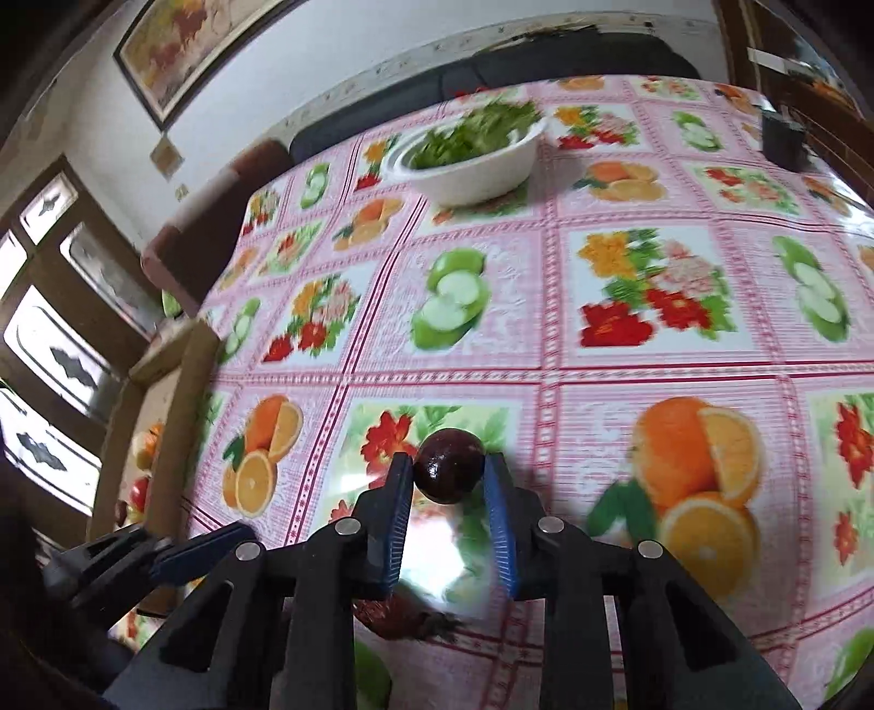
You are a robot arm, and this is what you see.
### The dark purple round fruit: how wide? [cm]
About 2.6 centimetres.

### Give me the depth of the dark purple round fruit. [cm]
About 11.8 centimetres.

